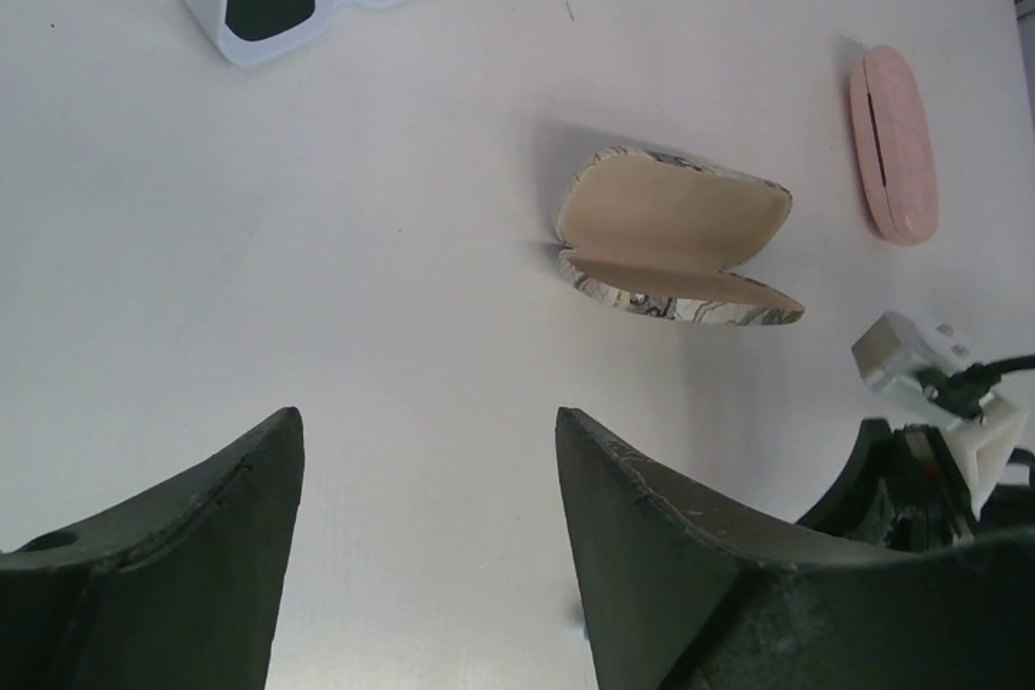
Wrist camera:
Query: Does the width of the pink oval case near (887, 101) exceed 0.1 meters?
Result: No.
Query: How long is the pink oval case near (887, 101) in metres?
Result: Approximately 0.158 meters.
